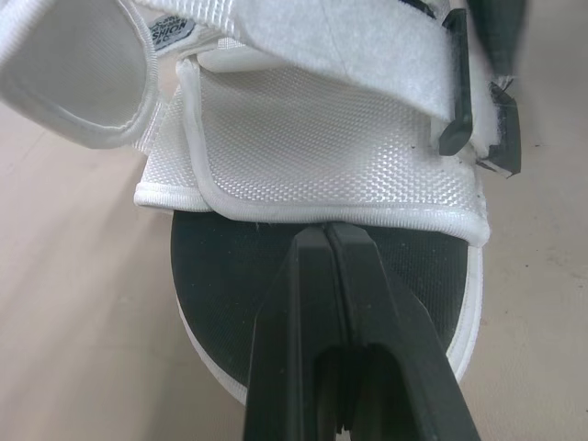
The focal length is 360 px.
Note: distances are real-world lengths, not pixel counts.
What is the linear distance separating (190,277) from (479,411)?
8.3 centimetres

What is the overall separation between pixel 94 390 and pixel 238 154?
0.246 ft

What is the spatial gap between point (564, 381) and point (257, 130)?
91mm

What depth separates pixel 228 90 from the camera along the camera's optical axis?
0.110m

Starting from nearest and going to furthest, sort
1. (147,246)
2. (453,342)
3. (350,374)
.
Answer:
1. (350,374)
2. (453,342)
3. (147,246)

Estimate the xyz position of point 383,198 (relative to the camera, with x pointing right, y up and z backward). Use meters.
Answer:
(0.022, 0.005, -0.092)

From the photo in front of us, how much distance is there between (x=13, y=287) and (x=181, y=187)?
8.4 centimetres

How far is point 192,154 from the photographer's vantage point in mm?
102

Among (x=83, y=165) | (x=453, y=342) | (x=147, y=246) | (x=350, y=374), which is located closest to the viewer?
(x=350, y=374)

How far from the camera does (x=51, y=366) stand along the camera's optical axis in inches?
4.14

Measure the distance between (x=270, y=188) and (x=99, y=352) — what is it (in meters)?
0.069

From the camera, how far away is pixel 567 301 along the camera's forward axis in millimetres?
81

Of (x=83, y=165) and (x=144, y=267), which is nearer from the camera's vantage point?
(x=144, y=267)

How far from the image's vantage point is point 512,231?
89 millimetres

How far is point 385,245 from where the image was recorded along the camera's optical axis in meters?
0.092

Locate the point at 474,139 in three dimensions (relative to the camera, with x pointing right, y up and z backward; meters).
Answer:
(0.041, 0.018, -0.082)

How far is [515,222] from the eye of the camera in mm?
90

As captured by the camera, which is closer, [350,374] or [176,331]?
[350,374]

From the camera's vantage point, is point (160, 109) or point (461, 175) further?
point (160, 109)

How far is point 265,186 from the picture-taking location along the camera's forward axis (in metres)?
0.102

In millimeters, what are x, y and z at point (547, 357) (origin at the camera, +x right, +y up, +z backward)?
(53, -29, -75)

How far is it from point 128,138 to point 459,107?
103 millimetres

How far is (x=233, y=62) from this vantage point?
0.110 meters
